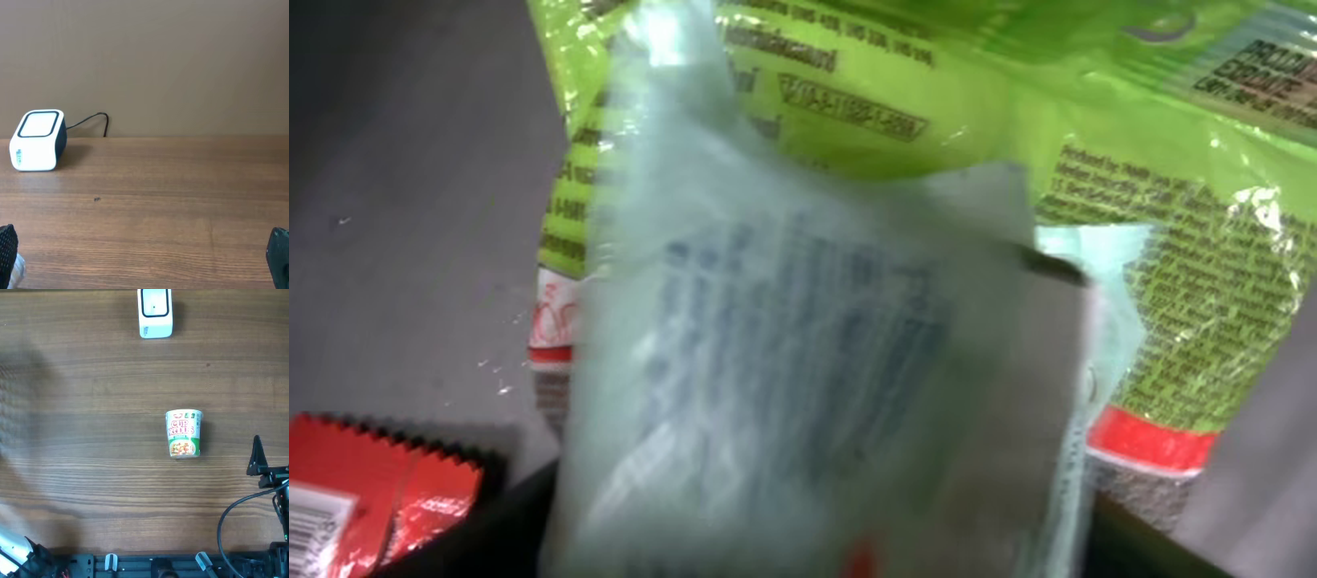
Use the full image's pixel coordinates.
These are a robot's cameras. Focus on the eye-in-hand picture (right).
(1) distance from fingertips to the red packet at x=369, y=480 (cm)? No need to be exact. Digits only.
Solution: 7
